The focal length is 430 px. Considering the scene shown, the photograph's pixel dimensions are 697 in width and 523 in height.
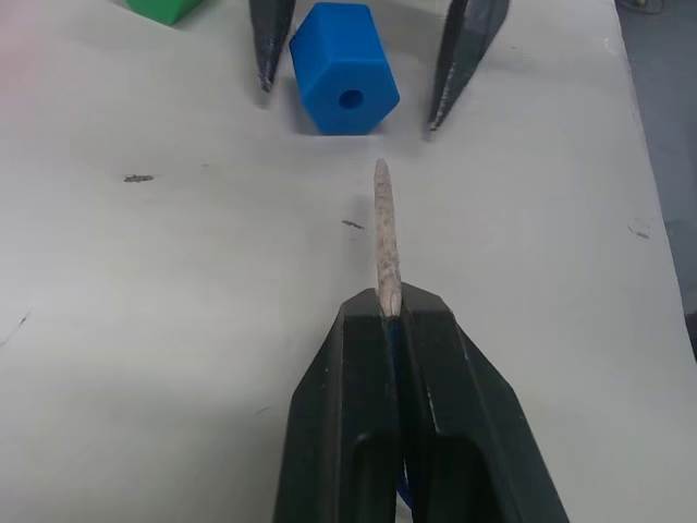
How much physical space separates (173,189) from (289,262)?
0.043 m

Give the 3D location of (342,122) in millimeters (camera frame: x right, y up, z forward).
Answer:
(-2, 44, 138)

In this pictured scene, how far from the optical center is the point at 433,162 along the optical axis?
148 mm

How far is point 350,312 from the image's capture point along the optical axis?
7.7 cm

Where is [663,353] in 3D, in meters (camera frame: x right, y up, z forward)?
(0.091, -0.027, 0.122)

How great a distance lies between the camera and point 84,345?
0.330ft

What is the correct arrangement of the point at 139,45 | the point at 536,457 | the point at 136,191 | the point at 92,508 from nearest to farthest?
the point at 536,457 → the point at 92,508 → the point at 136,191 → the point at 139,45

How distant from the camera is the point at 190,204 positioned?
0.126 metres

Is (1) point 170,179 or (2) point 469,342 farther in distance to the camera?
(1) point 170,179

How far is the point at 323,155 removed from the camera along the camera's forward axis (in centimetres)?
14.3

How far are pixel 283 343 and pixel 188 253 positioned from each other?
37 millimetres

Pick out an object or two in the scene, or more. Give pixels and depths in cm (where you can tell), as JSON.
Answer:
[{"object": "dark blue block", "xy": [344, 83], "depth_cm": 12.4}, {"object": "lace", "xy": [382, 235]}]

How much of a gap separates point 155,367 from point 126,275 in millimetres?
27

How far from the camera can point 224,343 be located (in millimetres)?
105

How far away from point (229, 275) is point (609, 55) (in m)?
0.213

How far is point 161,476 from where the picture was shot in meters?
0.088

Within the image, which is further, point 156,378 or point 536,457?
point 156,378

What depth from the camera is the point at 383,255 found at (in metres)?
0.096
